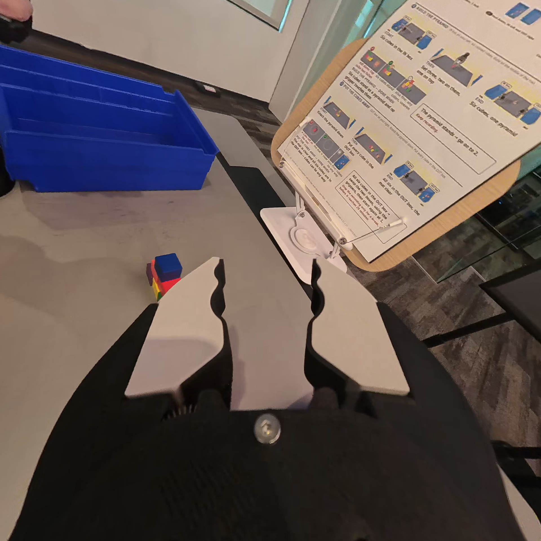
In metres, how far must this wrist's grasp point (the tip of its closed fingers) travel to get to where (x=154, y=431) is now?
0.107

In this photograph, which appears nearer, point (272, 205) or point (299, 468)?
point (299, 468)

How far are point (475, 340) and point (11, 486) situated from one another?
281.8 cm

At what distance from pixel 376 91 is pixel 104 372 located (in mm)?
472

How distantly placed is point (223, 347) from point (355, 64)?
488mm

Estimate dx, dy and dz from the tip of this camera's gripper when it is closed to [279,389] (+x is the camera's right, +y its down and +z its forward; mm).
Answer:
(14, 181, 188)

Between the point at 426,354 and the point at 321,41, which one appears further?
the point at 321,41

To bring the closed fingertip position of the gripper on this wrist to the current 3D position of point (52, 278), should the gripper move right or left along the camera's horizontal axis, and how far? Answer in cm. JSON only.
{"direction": "left", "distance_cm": 27.6}

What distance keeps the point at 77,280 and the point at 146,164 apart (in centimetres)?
21.5

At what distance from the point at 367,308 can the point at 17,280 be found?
1.266ft

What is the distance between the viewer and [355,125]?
0.371 metres

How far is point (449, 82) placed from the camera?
0.310 meters

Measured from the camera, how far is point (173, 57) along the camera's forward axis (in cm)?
227.9

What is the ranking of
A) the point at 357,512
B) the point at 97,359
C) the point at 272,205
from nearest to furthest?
the point at 357,512
the point at 97,359
the point at 272,205

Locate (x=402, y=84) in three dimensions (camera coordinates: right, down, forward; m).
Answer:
(0.195, -0.275, 0.336)

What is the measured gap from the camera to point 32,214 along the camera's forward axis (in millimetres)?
322

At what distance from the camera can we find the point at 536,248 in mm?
4282

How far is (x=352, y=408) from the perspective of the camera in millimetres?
65

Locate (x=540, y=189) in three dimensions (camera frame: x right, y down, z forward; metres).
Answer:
(4.998, -1.501, 4.205)

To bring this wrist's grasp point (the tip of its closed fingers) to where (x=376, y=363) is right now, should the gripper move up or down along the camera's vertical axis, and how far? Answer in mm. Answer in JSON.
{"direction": "down", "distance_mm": 35}

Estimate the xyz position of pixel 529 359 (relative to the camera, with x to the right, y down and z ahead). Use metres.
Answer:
(2.596, 0.897, 2.276)

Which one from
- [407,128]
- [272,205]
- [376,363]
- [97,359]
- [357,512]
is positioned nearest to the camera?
[357,512]

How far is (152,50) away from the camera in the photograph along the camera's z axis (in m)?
2.162

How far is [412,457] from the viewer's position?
0.046m

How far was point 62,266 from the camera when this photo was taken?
0.301m

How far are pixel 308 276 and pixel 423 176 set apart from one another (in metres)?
0.262

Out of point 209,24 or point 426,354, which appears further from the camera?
point 209,24
